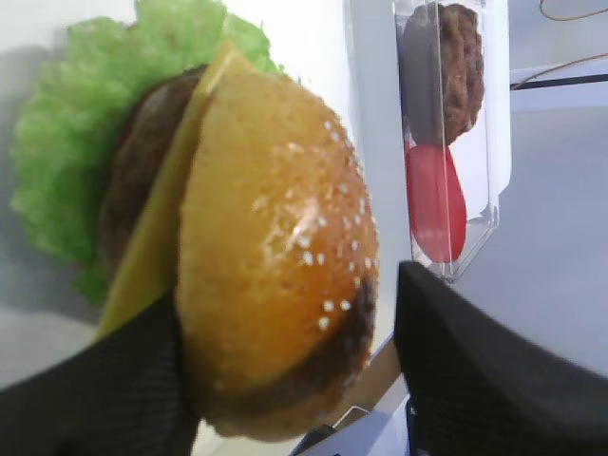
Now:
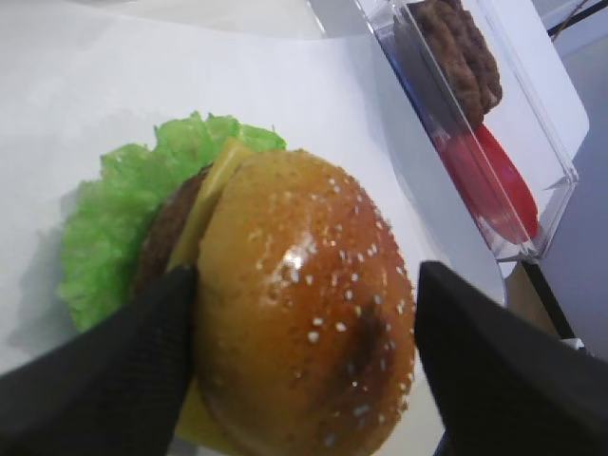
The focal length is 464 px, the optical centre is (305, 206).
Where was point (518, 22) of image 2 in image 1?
[494, 64]
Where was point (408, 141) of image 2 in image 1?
[382, 132]
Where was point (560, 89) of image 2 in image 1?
[502, 139]
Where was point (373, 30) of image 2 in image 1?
[395, 13]
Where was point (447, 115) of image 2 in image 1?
[429, 123]
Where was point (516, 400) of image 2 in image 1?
on the gripper
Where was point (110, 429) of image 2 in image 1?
on the gripper
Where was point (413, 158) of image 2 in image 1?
[380, 150]
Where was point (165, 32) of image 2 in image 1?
out of view
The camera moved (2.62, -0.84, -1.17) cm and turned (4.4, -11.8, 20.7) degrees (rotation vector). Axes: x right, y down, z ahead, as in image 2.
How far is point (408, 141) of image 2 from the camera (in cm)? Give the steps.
Match in image 1: (382, 132)
Lens distortion: small
Corrected for the turn = (382, 132) rotated by (-4.4, 11.8, -20.7) degrees = (455, 124)
Shift in x = 455 − 408 = 47 px
Pixels from centre = 455 − 305 = 150 px
Depth = (focal length × move right − pixels from centre × move ahead) / shift = (464 × 2.62 − 150 × (-1.17)) / 47 = (1215.68 − (-175.5)) / 47 = 1391.18 / 47 = 29.6 cm
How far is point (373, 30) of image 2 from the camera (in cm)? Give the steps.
Match in image 1: (395, 13)
Lens distortion: small
Corrected for the turn = (395, 13) rotated by (-4.4, 11.8, -20.7) degrees = (422, 9)
Shift in x = 422 − 373 = 49 px
Pixels from centre = 422 − 305 = 117 px
Depth = (focal length × move right − pixels from centre × move ahead) / shift = (464 × 2.62 − 117 × (-1.17)) / 49 = (1215.68 − (-136.89)) / 49 = 1352.57 / 49 = 27.6 cm
